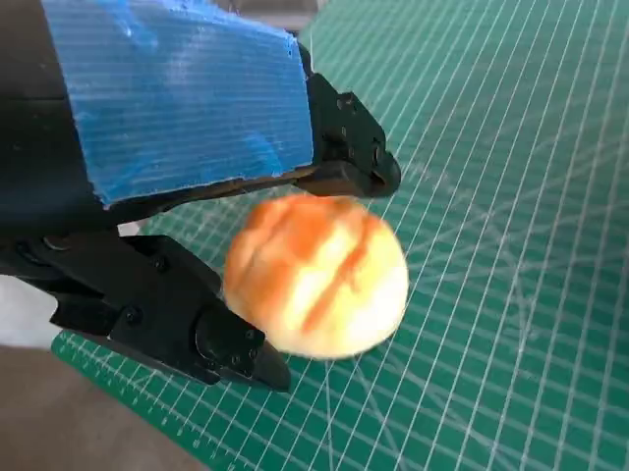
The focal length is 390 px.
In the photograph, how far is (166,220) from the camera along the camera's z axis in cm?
23.5

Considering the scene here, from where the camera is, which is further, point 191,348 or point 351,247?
point 351,247

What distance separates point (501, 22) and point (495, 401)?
0.25 meters

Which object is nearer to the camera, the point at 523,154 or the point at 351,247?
the point at 351,247

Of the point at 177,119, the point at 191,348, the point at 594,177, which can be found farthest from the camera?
the point at 594,177

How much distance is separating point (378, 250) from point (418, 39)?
0.19 m

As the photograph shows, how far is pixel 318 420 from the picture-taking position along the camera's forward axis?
15.6 centimetres

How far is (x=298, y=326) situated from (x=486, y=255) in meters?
0.09

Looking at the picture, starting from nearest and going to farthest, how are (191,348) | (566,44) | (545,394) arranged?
(191,348), (545,394), (566,44)

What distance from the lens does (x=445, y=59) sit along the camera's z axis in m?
0.25

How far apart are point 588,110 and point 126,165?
23.8 centimetres

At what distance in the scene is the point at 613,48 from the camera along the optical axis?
8.83 inches

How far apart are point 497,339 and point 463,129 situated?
0.12 metres

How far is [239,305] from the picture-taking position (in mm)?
153

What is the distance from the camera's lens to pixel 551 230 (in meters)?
0.17

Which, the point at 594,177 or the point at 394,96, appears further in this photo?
the point at 394,96

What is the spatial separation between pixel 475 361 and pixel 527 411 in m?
0.02

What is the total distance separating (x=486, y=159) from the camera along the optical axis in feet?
0.67

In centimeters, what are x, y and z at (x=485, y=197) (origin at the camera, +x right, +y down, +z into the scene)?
(8.6, -2.0, 19.2)

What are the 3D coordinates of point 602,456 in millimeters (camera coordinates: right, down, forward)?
(98, 74, 129)

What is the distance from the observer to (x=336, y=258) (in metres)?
0.15

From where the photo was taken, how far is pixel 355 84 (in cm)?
26.1

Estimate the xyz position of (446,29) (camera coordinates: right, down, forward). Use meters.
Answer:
(0.094, -0.147, 0.269)
